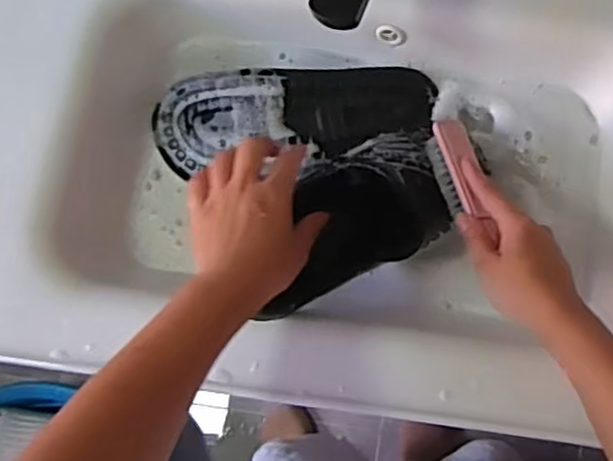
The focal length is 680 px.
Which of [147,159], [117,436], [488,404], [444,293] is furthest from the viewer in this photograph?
[147,159]

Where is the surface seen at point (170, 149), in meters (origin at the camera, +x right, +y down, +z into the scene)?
(-0.124, -0.079, 0.681)

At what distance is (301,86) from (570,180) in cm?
27.7

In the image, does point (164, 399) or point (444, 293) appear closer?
point (164, 399)

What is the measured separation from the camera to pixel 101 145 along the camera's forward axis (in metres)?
0.670

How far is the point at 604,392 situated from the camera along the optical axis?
424 mm

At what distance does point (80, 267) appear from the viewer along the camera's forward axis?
65.8 centimetres

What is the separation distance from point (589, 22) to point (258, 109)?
34.8 centimetres

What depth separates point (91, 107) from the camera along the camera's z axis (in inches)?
26.03

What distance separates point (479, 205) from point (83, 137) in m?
0.363

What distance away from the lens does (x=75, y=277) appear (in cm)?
65.8

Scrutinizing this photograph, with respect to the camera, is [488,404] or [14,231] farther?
[14,231]

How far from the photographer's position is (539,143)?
0.633 meters

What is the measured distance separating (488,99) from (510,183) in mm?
89

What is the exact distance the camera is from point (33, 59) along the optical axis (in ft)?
2.204

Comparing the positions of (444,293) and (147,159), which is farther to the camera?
(147,159)

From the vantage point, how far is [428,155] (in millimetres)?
597

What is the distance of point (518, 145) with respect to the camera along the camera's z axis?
0.639 meters

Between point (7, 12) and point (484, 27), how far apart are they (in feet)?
1.450

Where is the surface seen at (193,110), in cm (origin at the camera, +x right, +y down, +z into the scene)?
(-10.2, -11.5, 66.8)

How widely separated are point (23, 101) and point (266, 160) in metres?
0.248

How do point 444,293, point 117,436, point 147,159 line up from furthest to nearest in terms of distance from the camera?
point 147,159, point 444,293, point 117,436

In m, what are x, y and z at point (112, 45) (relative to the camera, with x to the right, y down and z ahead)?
(-0.174, -0.173, 0.663)
